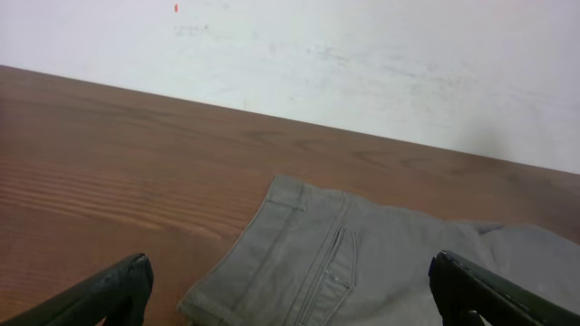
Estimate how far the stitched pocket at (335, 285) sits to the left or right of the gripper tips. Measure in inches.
1.7 to the right
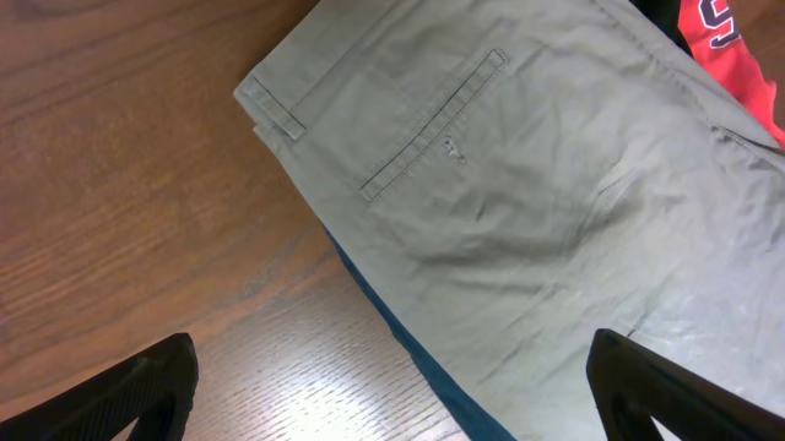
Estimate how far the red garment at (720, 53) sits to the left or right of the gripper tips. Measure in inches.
10.5 to the right
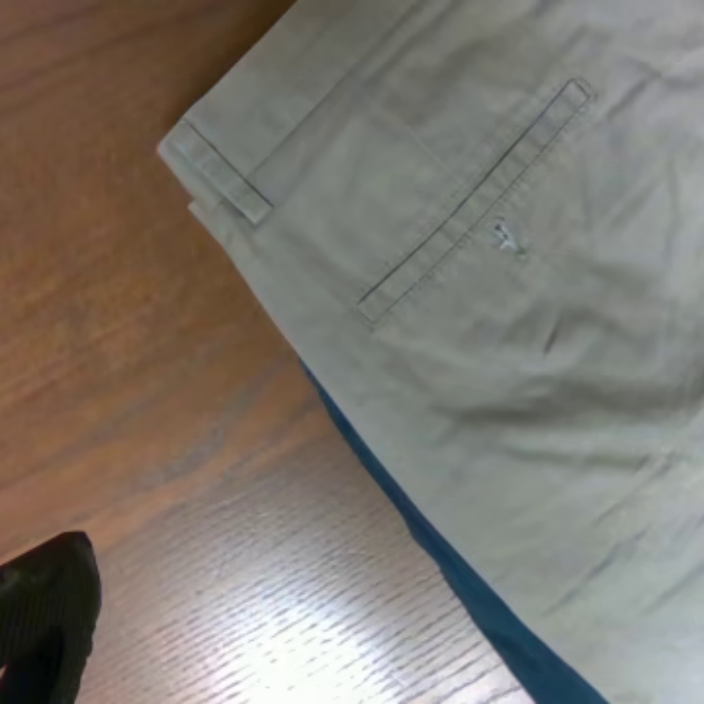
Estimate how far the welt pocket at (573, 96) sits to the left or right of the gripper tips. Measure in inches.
2.8 to the right
